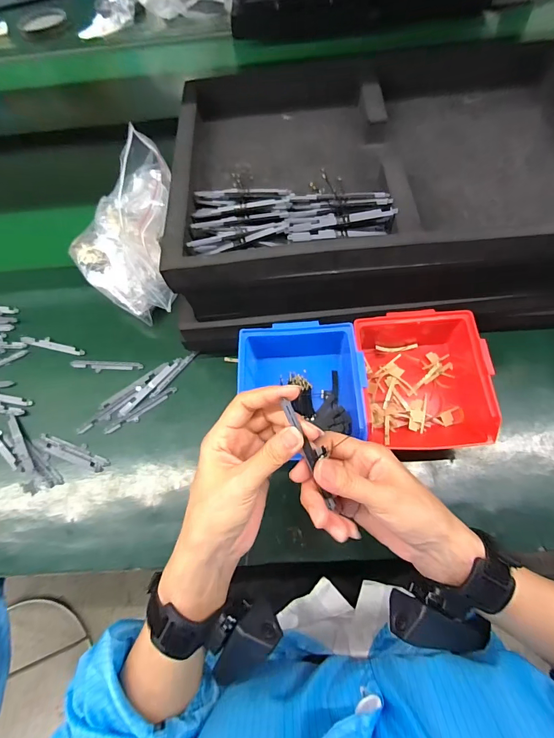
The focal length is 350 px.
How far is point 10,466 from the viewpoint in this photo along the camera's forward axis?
40.0cm

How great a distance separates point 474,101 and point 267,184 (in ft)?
0.85

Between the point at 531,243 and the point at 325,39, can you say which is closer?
the point at 531,243

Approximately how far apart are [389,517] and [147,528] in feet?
0.83

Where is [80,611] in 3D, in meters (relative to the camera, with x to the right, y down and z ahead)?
(-0.540, 0.667, 0.974)

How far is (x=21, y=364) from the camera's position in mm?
456

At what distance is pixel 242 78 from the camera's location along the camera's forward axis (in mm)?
882

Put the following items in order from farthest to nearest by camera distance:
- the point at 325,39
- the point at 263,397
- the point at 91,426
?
the point at 325,39 → the point at 91,426 → the point at 263,397

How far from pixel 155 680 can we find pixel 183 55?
1.13m

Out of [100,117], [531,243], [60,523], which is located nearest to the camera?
[531,243]

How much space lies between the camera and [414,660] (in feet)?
0.86

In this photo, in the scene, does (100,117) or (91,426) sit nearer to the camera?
(91,426)

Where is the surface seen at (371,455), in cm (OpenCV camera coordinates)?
(7.3, 6.7, 27.3)

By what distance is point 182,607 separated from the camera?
0.830ft

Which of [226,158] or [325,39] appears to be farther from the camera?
[325,39]

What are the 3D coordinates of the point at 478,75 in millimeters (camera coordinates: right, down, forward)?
(243, -356, 428)

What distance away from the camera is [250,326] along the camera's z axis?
1.240 feet

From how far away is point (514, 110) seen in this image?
0.38 m

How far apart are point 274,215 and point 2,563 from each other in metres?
0.45

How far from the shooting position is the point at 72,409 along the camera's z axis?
0.42 m

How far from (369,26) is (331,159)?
0.66 metres

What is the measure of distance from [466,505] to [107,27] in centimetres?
118.4

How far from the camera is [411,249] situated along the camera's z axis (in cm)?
29.9
